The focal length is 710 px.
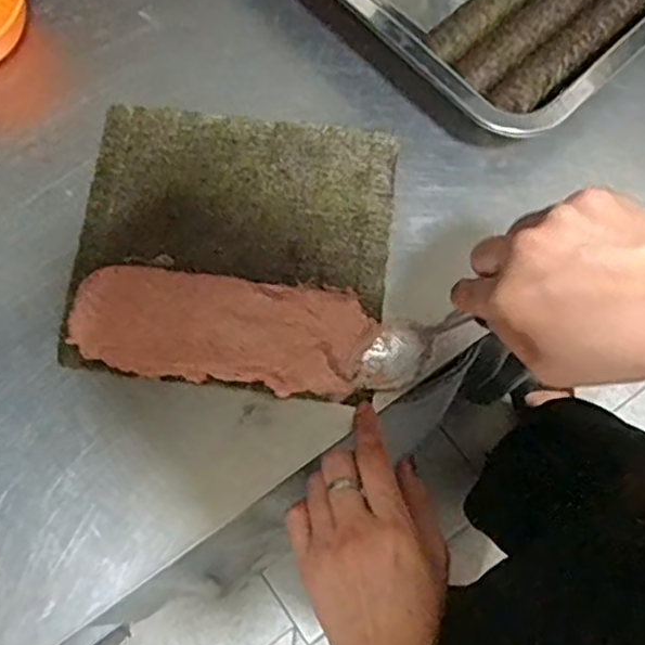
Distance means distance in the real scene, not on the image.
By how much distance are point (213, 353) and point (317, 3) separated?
0.900 feet

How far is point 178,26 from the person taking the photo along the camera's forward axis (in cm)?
50.4

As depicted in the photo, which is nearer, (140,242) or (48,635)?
(48,635)

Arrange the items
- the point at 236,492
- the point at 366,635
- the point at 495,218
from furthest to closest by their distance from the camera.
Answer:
the point at 495,218, the point at 236,492, the point at 366,635

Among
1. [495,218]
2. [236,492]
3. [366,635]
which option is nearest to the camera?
[366,635]

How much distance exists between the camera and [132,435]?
423 mm

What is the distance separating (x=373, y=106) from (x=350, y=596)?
318 millimetres

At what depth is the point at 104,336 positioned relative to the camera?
1.409ft

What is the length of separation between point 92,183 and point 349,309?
194 mm

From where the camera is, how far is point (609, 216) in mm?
306

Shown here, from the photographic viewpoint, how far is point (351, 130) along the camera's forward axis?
1.591 feet

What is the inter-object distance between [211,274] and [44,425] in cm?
13.8

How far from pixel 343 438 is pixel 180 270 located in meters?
0.15

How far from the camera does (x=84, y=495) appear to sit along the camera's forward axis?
0.41 meters

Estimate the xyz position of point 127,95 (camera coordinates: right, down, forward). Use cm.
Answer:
(-13.5, -15.7, 48.3)

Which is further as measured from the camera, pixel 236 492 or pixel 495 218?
pixel 495 218

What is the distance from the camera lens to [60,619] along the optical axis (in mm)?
390

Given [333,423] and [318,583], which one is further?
[333,423]

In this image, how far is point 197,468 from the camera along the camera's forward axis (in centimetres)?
42.1

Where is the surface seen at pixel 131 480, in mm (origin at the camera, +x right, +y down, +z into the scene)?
(-114, 95, 417)

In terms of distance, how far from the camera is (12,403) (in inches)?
16.65

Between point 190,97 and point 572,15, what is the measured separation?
26.3cm

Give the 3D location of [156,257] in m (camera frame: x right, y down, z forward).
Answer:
(-0.107, -0.042, 0.452)
